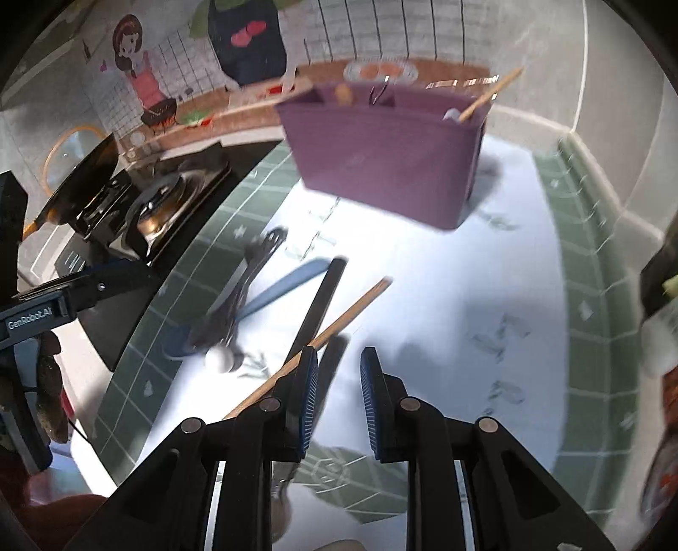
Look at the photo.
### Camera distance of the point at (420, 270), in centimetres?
20.0 cm.

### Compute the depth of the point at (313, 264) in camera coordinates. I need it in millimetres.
222 mm.

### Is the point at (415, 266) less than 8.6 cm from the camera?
No.

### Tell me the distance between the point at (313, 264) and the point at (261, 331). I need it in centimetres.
7.2 cm.

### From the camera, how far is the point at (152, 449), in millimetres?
148 mm.

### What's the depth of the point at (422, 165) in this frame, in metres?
0.175 m.

